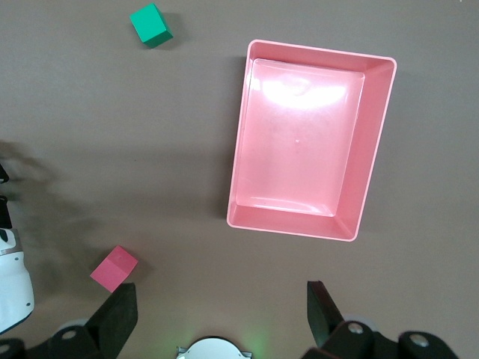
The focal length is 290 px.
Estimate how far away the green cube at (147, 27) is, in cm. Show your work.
Real size ~ 5.1 cm
Edge pixels: (137, 32), (164, 19)
Size in pixels = sqrt((164 - 137)**2 + (32 - 19)**2) = 30 px
Distance = focal length * real size / size in pixels = 290 * 5.1 / 30 = 49.3 cm
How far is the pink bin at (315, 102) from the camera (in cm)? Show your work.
Real size ~ 25.6 cm
Edge pixels: (238, 132), (375, 151)
Size in pixels = sqrt((375 - 238)**2 + (151 - 132)**2) = 138 px
Distance = focal length * real size / size in pixels = 290 * 25.6 / 138 = 53.8 cm
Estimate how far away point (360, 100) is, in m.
0.568
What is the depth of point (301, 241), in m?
0.644
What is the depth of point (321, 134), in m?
0.587
